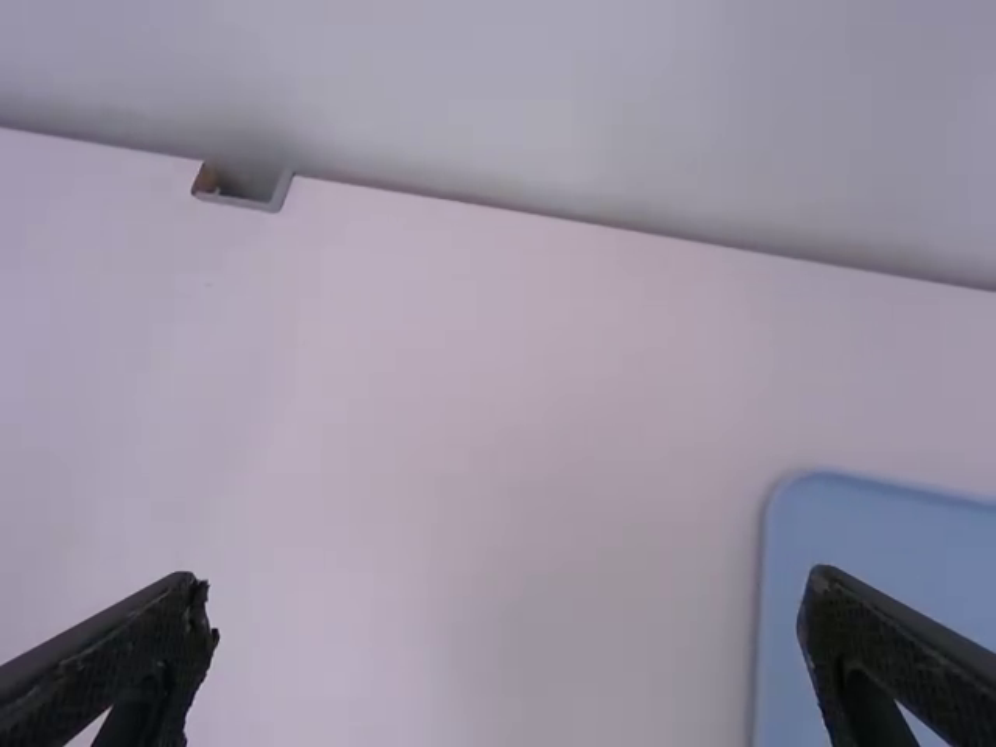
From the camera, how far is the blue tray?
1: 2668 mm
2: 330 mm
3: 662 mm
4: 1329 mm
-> 2
